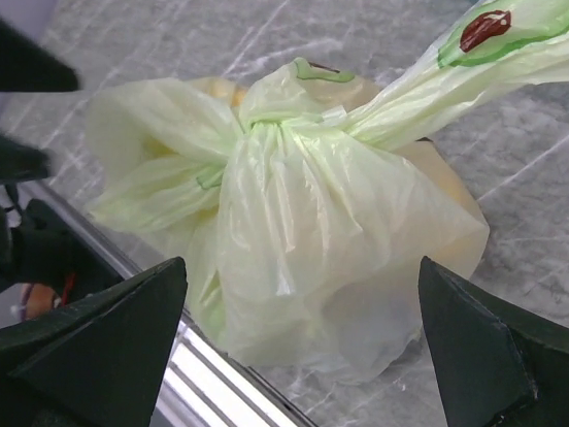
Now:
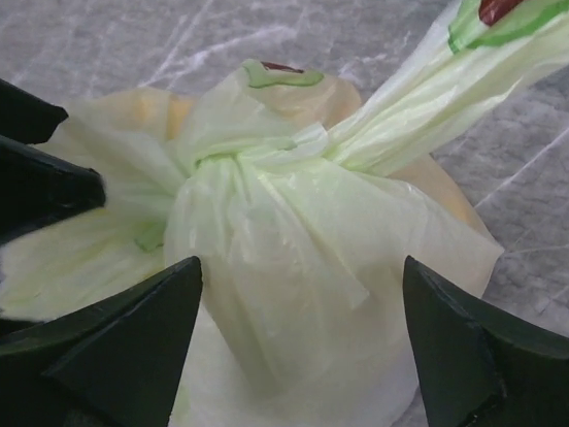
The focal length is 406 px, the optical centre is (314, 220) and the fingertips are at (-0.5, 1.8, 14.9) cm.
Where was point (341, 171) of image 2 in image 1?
[353, 141]
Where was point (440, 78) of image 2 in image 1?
[429, 84]
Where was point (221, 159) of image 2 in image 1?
[269, 124]
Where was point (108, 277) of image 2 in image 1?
[172, 207]
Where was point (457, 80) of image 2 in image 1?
[440, 87]
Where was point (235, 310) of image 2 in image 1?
[264, 233]
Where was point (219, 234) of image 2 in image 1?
[261, 175]
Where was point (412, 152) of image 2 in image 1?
[408, 135]
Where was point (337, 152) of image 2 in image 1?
[352, 128]
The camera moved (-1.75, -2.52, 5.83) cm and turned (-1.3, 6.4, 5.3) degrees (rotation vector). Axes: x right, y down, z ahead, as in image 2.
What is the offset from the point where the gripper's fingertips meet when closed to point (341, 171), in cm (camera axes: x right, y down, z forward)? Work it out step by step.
Match in image 1: (353, 141)
Lens distortion: small
With the camera's turn undone = (353, 141) rotated by (1.3, -6.4, -5.3) degrees = (300, 131)
Parallax in x = 300 - 341 = -41 px
Pixels from centre = 300 - 314 = -14 px
Depth = (focal length * move right - pixels from centre * move ahead) / parallax = (406 * (-1.75) - (-14) * 5.83) / (-41) = (-710.5 - (-81.62)) / (-41) = -628.88 / (-41) = 15.3 cm
Right of the camera = (x - centre x) * depth / focal length = (341 - 314) * 15.3 / 406 = 1.0 cm
Down from the camera = (y - centre y) * depth / focal length = (171 - 220) * 15.3 / 406 = -1.8 cm
From the fingertips = (right, down, depth) - fingertips = (1.0, -1.8, 15.3) - (-0.5, 1.8, 14.9) = (1.5, -3.6, 0.4) cm
Between the fingers? no
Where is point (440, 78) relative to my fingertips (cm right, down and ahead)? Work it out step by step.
Match in image 1: (429, 84)
Lens distortion: small
With the camera's turn undone = (429, 84) rotated by (1.3, -6.4, -5.3) degrees = (369, 69)
Parallax in x = 369 - 440 = -71 px
Pixels from centre = 369 - 314 = 55 px
Depth = (focal length * move right - pixels from centre * move ahead) / parallax = (406 * (-1.75) - 55 * 5.83) / (-71) = (-710.5 - 320.65) / (-71) = -1031.15 / (-71) = 14.5 cm
Right of the camera = (x - centre x) * depth / focal length = (440 - 314) * 14.5 / 406 = 4.5 cm
Down from the camera = (y - centre y) * depth / focal length = (78 - 220) * 14.5 / 406 = -5.1 cm
From the fingertips = (right, down, depth) - fingertips = (4.5, -5.1, 14.5) - (-0.5, 1.8, 14.9) = (5.0, -6.9, -0.4) cm
Between the fingers? no
